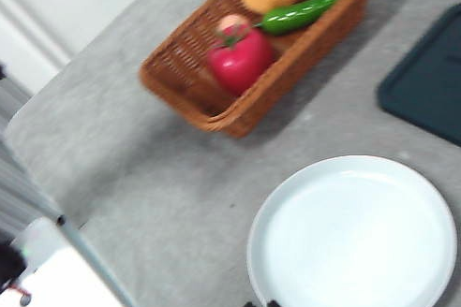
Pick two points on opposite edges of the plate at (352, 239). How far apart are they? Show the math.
True size ≈ 18.6 cm
Opposite edges: (272, 191), (434, 303)
Size in the image = √((434 - 272)² + (303 - 191)²) = 197 px
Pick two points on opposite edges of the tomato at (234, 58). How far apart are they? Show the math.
True size ≈ 7.1 cm
Opposite edges: (217, 79), (259, 32)
Size in the image = √((259 - 217)² + (79 - 32)²) = 63 px
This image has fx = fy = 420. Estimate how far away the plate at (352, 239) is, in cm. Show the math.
Depth = focal length × true size / size in the image = 420 × 18.6 / 197 = 39.7 cm
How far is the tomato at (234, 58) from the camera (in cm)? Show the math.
Depth = focal length × true size / size in the image = 420 × 7.1 / 63 = 47.3 cm
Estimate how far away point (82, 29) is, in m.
1.261
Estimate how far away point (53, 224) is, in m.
0.565
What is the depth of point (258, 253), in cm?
41.7
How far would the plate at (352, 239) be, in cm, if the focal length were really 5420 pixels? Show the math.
Depth = focal length × true size / size in the image = 5420 × 18.6 / 197 = 511.7 cm
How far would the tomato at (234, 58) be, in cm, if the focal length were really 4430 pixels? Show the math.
Depth = focal length × true size / size in the image = 4430 × 7.1 / 63 = 499.3 cm
